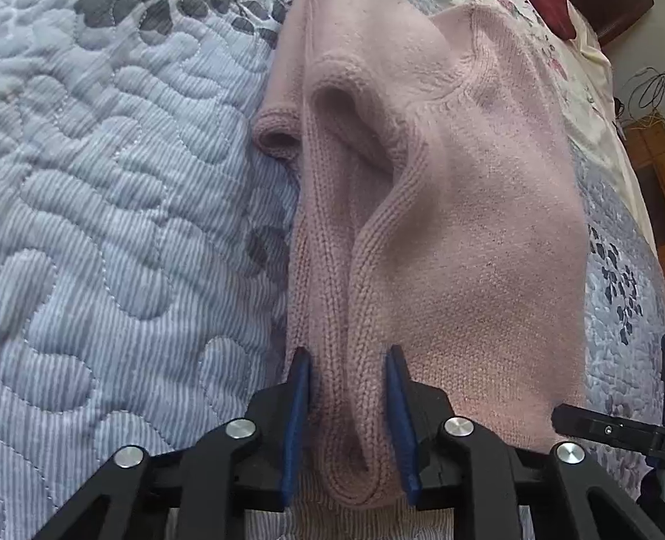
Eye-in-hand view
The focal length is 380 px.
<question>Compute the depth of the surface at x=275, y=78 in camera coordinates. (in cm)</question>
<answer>15.5 cm.</answer>
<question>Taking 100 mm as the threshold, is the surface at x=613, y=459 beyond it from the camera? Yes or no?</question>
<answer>Yes.</answer>
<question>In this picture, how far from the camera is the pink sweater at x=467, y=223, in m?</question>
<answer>0.152 m.</answer>
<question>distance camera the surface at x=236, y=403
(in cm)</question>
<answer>10.6 cm.</answer>
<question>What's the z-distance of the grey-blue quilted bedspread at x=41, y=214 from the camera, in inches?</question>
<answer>3.3 in.</answer>
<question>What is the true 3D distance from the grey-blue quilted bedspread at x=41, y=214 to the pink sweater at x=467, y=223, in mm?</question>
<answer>158 mm.</answer>
